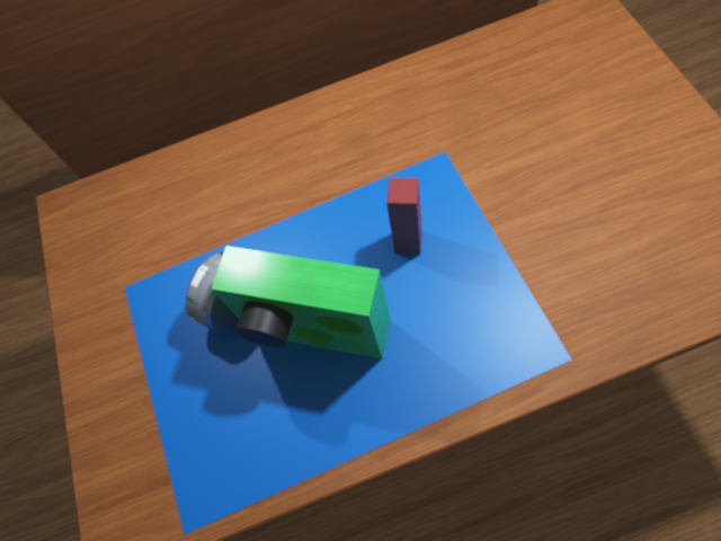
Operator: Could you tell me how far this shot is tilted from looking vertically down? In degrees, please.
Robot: 26
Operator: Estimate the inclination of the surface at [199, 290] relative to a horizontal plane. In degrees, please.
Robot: 23
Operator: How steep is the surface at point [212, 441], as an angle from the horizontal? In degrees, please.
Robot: 0
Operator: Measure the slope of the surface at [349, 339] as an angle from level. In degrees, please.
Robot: 89
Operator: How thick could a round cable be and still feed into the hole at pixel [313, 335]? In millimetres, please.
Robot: 48
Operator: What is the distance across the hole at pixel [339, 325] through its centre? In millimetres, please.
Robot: 48
